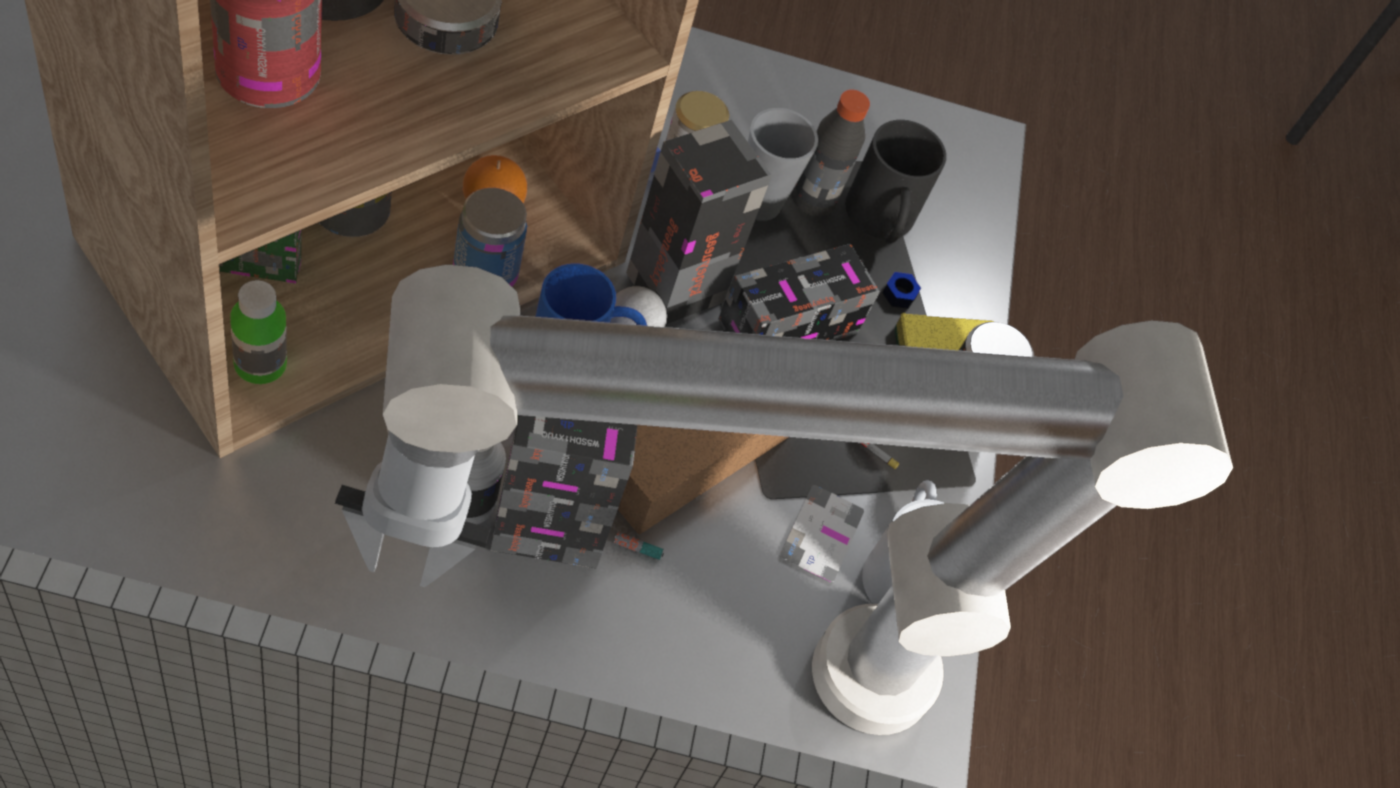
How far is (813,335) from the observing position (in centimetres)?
152.7

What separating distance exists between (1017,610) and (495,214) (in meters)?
1.21

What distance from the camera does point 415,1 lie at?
124.7 centimetres

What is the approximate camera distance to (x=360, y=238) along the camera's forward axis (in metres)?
1.49

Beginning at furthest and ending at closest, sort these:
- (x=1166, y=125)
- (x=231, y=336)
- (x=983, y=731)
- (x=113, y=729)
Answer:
1. (x=1166, y=125)
2. (x=983, y=731)
3. (x=231, y=336)
4. (x=113, y=729)

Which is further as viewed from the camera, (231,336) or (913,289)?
(913,289)

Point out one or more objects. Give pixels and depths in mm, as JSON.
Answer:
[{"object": "battery", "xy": [639, 546], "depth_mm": 1384}]

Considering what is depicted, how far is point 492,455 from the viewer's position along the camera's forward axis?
4.285 ft

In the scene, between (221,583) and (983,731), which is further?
(983,731)

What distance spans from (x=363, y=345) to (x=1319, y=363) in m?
1.87

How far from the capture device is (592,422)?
1.23 m

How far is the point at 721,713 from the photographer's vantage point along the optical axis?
1327 millimetres

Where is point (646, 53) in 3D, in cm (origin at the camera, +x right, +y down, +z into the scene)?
(-4.5, -28.6, 131.8)

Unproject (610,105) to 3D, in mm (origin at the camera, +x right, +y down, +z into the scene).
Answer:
(-81, -262, 1423)

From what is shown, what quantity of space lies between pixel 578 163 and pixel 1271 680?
142.8cm

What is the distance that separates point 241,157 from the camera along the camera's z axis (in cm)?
117.4

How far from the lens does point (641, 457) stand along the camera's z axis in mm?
1368

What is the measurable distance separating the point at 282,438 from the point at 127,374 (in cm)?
14.8
